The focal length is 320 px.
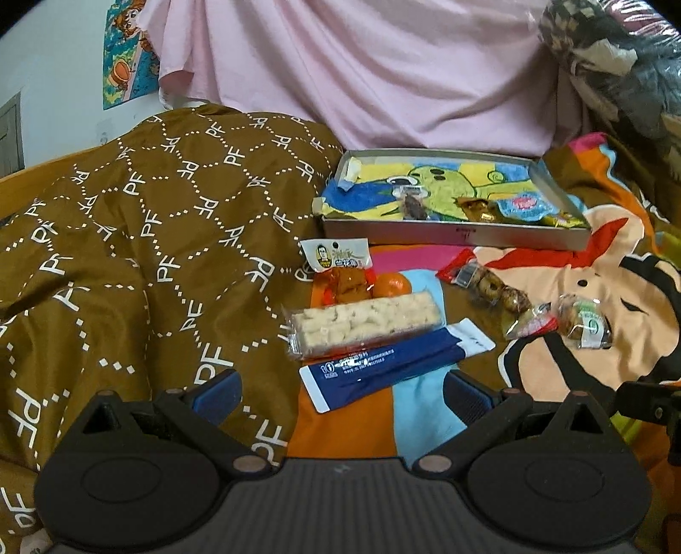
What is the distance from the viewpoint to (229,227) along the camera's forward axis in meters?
0.324

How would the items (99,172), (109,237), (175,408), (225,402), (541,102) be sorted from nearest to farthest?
(175,408) → (225,402) → (109,237) → (99,172) → (541,102)

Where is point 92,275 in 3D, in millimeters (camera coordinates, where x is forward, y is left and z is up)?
(191, 199, 16)

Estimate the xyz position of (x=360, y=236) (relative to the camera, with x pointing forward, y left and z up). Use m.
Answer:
(0.364, -0.020, 0.070)

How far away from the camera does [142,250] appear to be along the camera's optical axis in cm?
29.3

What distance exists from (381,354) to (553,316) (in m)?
0.190

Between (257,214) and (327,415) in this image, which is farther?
(257,214)

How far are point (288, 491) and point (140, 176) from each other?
16.15 inches

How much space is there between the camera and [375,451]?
18.6 centimetres

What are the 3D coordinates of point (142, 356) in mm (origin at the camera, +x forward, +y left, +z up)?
(176, 133, -40)

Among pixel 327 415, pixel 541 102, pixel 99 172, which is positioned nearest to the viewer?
pixel 327 415

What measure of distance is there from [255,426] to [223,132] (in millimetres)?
419

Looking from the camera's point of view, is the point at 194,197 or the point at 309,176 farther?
the point at 309,176

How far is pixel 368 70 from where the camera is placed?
19.99 inches

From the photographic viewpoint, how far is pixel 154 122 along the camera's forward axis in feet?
1.274

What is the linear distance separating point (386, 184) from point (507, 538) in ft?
1.643

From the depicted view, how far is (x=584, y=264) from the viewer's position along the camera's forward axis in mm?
335

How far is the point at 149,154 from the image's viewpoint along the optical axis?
34.1cm

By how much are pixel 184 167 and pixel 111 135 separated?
532mm

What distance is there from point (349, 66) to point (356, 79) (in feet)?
0.111

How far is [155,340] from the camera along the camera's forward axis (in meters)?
0.228

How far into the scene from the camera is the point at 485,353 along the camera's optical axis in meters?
0.262

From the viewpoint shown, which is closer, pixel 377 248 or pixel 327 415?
pixel 327 415
